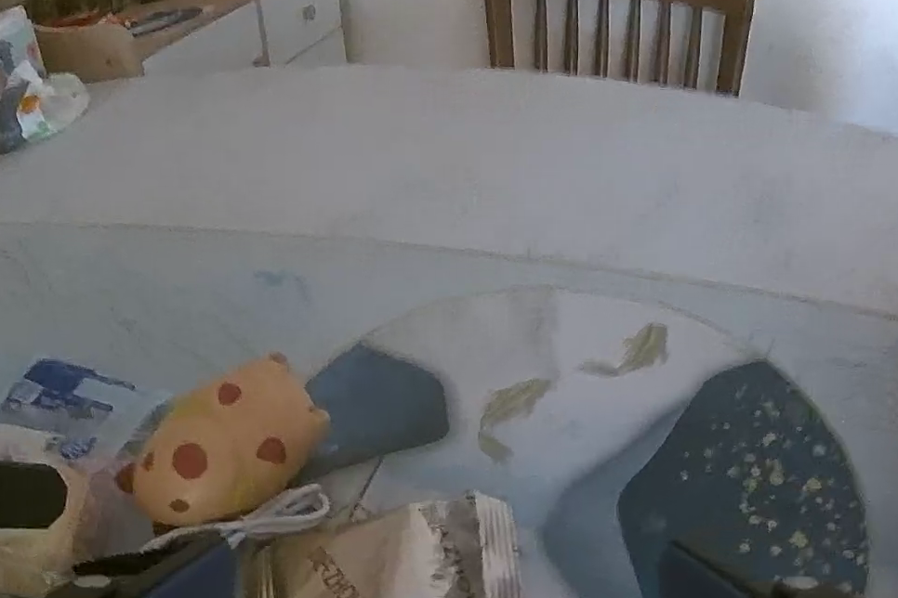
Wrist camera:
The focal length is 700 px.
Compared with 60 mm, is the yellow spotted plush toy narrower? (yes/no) Yes.
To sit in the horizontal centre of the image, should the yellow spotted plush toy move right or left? Right.
